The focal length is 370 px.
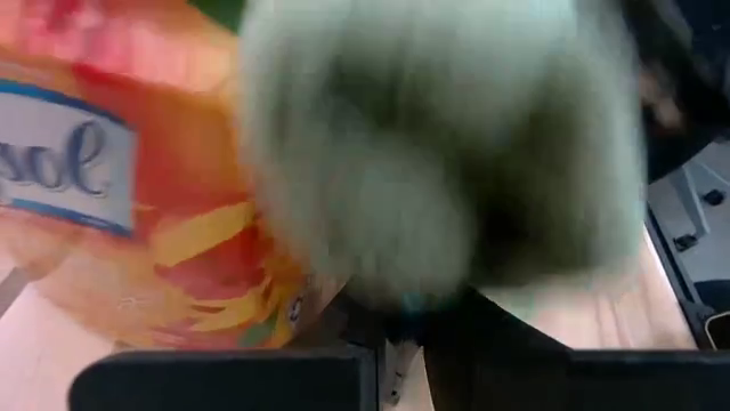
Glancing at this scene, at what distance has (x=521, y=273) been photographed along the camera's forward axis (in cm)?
8.5

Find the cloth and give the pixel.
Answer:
(416,290)

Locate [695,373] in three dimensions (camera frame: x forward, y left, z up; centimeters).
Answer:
(3.5, -3.1, -1.6)

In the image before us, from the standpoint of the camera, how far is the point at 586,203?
0.245 feet

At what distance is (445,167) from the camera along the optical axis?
7.6cm

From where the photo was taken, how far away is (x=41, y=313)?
0.16m

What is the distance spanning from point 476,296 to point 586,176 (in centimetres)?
3.2

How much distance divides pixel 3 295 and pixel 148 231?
0.13 m

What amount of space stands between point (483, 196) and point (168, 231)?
0.07m

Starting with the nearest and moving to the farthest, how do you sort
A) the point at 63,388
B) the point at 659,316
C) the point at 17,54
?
the point at 17,54, the point at 63,388, the point at 659,316

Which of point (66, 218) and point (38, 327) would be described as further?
point (38, 327)

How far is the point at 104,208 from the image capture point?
0.09 m

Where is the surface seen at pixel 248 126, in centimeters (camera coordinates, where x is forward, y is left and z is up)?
(7.5, 2.5, 1.7)

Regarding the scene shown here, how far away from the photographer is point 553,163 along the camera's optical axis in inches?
2.84

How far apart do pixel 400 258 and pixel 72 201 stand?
76mm

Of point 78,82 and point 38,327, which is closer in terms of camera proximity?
point 78,82

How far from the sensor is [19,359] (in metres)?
0.15

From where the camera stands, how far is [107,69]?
0.232ft
